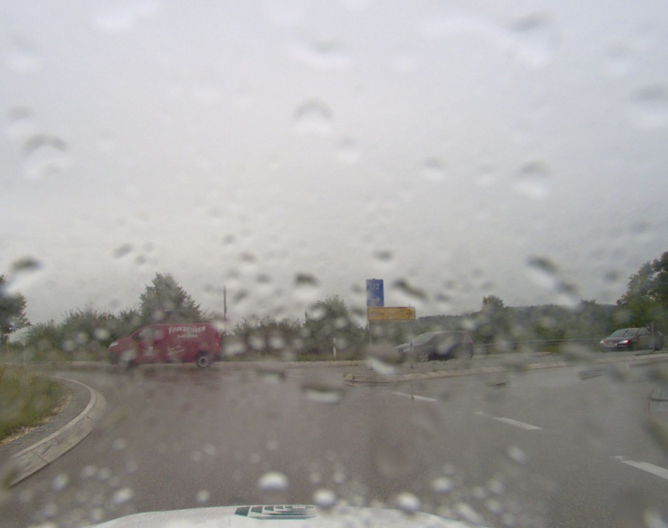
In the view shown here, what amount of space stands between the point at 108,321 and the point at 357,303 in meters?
24.7

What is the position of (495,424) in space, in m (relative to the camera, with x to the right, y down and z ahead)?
(2.42, 2.43, 7.52)

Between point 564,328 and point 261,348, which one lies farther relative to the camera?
point 564,328

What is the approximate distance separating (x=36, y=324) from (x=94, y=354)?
7.80m

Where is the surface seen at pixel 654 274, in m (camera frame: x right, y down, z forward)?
(45.55, 2.03, 77.14)

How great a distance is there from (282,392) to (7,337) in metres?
30.2

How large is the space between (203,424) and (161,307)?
2289cm

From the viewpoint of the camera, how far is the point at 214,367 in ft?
63.7

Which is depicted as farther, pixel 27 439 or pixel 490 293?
pixel 490 293

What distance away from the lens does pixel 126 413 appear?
8.09 meters

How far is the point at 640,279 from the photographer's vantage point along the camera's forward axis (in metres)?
80.0

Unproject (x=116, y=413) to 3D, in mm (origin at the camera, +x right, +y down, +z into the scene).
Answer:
(-3993, 2674, 8067)

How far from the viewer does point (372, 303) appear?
16177mm

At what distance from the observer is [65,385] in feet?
35.3

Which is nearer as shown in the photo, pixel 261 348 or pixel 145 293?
pixel 145 293

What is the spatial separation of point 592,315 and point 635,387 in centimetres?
3938

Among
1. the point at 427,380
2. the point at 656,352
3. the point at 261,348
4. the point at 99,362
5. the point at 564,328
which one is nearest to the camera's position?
the point at 427,380

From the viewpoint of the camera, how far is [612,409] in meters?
8.86

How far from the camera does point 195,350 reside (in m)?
19.2

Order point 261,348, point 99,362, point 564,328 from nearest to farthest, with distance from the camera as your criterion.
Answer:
point 99,362, point 261,348, point 564,328

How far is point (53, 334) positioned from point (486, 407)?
29816 millimetres

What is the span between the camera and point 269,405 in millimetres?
9124

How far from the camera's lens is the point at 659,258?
79569mm
